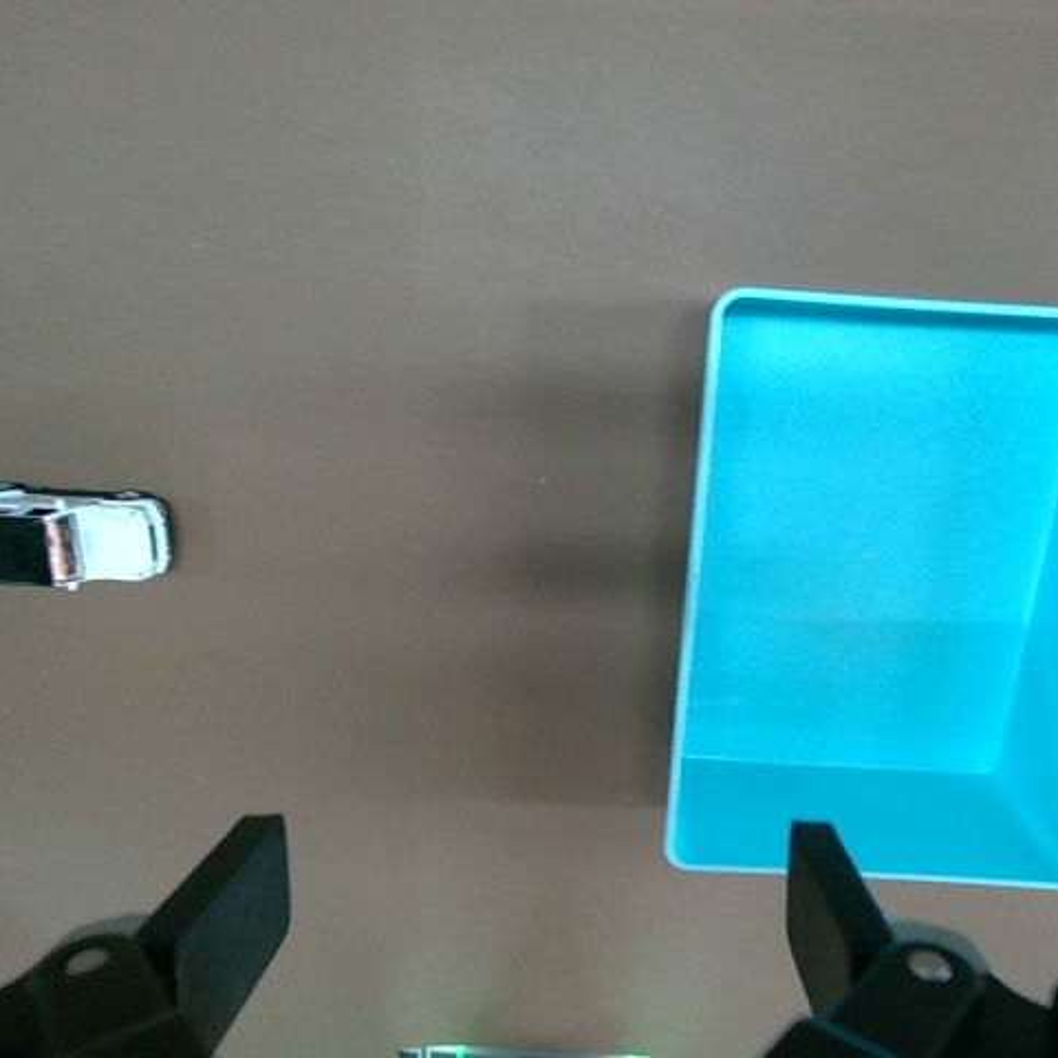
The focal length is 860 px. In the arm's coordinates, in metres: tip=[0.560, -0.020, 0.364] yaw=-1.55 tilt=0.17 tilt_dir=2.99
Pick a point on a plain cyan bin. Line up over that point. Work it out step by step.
Plain cyan bin: at (942, 486)
Spot straight below the gripper: (595, 463)
Gap right in the picture ≈ 0.210 m
Gap up in the picture ≈ -0.014 m
Picture right, in the arm's axes = (cos(yaw), sin(yaw)) = (cos(-1.55), sin(-1.55)) = (0.021, -1.000)
Picture up, in the arm's axes = (-sin(yaw), cos(yaw)) = (1.000, 0.021)
Move = gap right × picture right + gap up × picture up = 0.210 × (0.021, -1.000) + (-0.014) × (1.000, 0.021) = (-0.010, -0.210) m
Goal = tip + move = (0.560, -0.020) + (-0.010, -0.210) = (0.550, -0.230) m
Length of the move = √((-0.010)² + (-0.210)²) = 0.210 m
Lined up before the move (within 0.02 m)? 0.210 ≥ 0.02, so no
